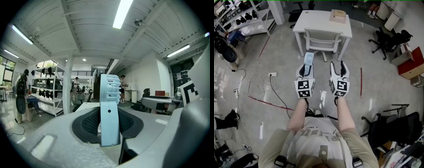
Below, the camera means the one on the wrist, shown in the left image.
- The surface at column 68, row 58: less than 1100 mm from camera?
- No
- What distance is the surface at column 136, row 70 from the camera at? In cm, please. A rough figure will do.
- 275 cm
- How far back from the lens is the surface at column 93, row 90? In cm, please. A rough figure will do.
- 355 cm
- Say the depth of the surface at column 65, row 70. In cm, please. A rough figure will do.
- 166 cm
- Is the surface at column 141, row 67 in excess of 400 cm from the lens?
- No
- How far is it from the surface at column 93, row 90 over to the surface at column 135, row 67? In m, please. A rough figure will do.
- 3.31 m
